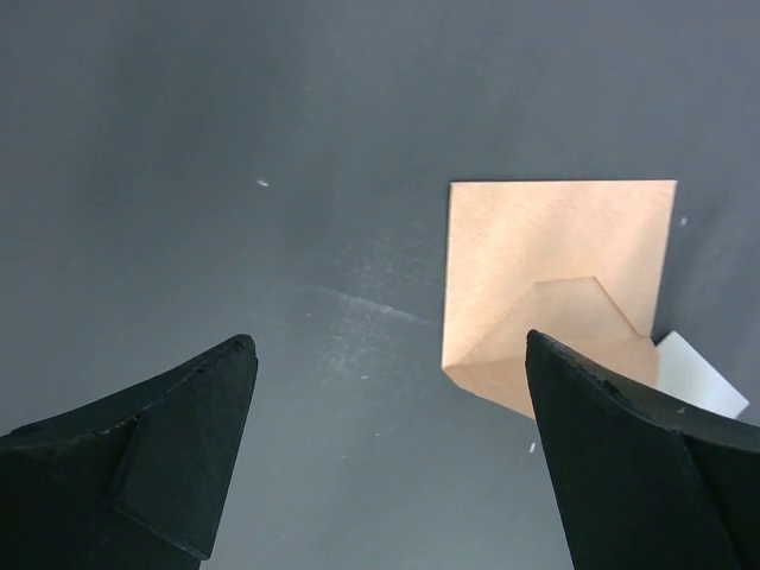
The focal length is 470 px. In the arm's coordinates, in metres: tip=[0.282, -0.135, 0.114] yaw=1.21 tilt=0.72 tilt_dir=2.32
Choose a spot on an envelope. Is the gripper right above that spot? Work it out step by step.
Envelope: pixel (555, 258)
Going straight down, the gripper lands at: (321, 279)
Gap right in the picture ≈ 0.146 m
Gap up in the picture ≈ 0.002 m
Picture right, in the arm's axes = (cos(yaw), sin(yaw)) = (cos(1.21), sin(1.21)) = (0.353, 0.936)
Picture up, in the arm's axes = (-sin(yaw), cos(yaw)) = (-0.936, 0.353)
Move = gap right × picture right + gap up × picture up = 0.146 × (0.353, 0.936) + 0.002 × (-0.936, 0.353) = (0.050, 0.137) m
Goal = tip + move = (0.282, -0.135) + (0.050, 0.137) = (0.332, 0.002) m
Length of the move = √(0.050² + 0.137²) = 0.146 m
Lined up (within 0.02 m)? 0.146 ≥ 0.02, so no
